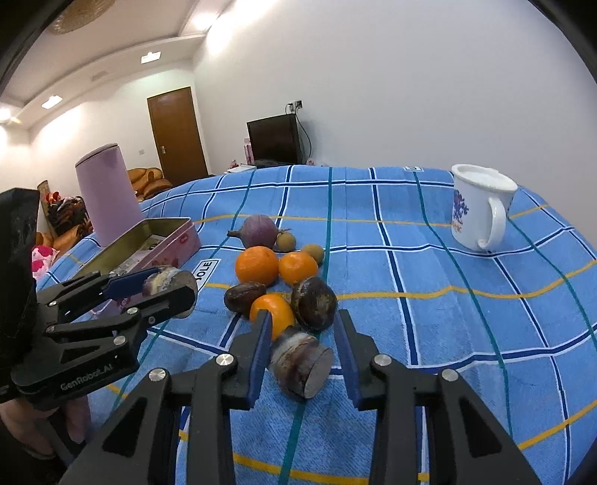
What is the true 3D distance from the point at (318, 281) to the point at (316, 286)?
approx. 5mm
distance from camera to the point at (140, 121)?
approx. 2822mm
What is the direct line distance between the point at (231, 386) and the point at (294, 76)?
approx. 2035mm
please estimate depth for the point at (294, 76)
approx. 1432mm
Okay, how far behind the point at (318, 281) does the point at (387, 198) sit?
approx. 163mm
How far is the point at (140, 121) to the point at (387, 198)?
approx. 4583mm
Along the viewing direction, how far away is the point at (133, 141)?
approx. 2905mm
